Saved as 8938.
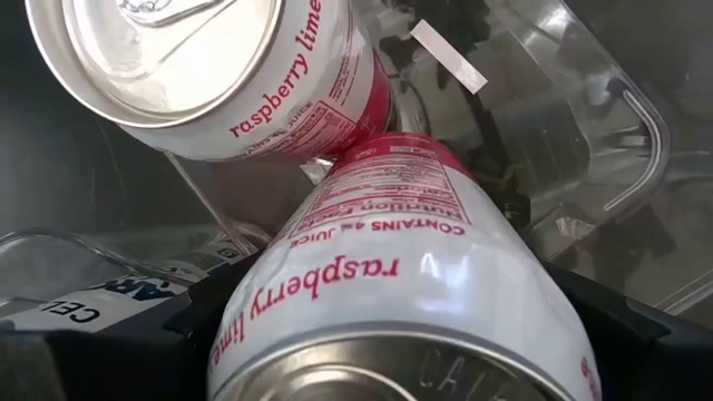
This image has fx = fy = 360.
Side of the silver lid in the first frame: left.
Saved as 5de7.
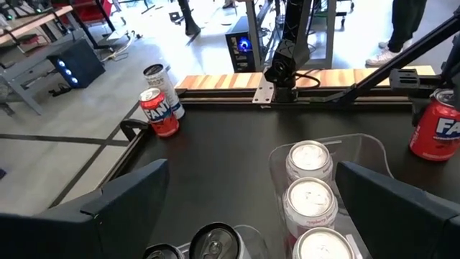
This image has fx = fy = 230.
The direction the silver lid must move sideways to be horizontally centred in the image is left.
